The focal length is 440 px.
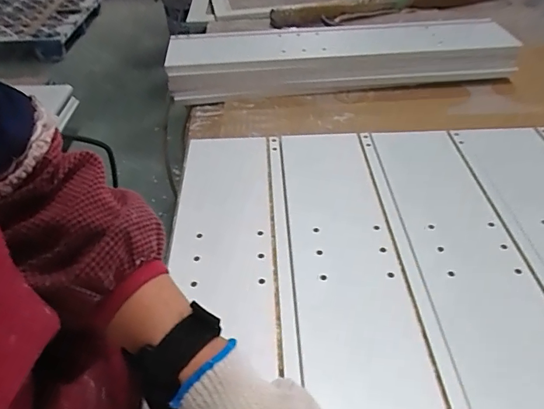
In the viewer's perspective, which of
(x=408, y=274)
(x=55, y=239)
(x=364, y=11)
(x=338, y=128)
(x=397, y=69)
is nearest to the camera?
(x=55, y=239)

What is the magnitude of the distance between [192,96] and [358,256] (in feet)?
1.26

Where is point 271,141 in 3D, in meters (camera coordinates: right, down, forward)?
(0.000, -0.082, 0.577)

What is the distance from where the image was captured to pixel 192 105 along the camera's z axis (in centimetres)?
68.6

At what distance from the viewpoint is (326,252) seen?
44.5 cm

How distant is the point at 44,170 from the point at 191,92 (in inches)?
17.48

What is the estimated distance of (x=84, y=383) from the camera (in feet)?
0.88

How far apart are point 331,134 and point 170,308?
403 mm

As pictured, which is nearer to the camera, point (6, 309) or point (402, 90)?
point (6, 309)

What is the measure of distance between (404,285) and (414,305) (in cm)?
2.3

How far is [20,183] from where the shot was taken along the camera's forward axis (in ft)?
0.82

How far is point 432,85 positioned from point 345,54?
153mm

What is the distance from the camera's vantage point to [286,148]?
0.58 m

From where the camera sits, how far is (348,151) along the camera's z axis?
0.58 metres

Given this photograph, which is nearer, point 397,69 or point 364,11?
point 397,69

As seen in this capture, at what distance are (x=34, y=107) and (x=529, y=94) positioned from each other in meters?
0.69

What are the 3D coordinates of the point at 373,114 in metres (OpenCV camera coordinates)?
(0.152, -0.135, 0.666)

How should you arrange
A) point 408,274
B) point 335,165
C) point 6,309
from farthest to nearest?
point 335,165, point 408,274, point 6,309

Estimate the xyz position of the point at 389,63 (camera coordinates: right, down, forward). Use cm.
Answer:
(18.2, -21.9, 68.6)

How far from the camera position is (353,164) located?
0.56m

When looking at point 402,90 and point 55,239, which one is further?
point 402,90

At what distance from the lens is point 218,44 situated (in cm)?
71.8

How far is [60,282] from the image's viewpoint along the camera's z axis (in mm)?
245
